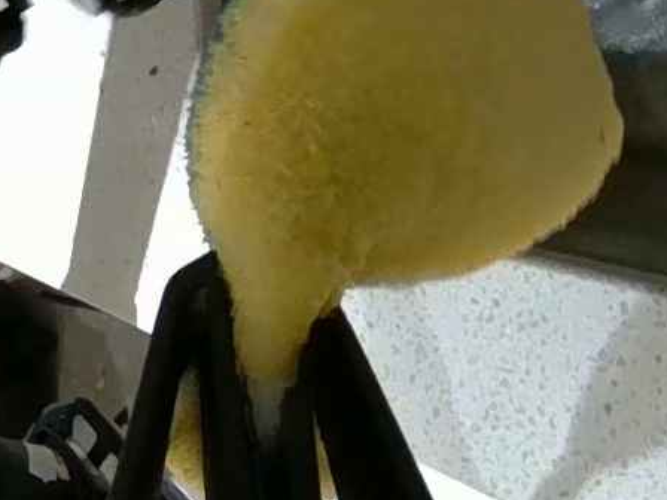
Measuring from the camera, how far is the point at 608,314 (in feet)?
1.150

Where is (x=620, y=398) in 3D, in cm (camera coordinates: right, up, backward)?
(9.6, -5.2, -35.0)

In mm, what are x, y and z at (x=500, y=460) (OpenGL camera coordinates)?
(64, -83, -391)

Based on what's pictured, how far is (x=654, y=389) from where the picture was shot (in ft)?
1.119

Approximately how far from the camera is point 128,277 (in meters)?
0.577

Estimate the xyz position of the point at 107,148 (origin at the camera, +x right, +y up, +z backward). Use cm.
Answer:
(-13.5, 6.1, -57.4)

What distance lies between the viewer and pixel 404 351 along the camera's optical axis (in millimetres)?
421

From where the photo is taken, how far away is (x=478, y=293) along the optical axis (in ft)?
1.273

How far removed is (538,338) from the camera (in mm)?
371

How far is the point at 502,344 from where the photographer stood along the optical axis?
1.255ft

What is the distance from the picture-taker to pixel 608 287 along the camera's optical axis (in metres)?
0.350

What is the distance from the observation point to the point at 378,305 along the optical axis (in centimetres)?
42.6
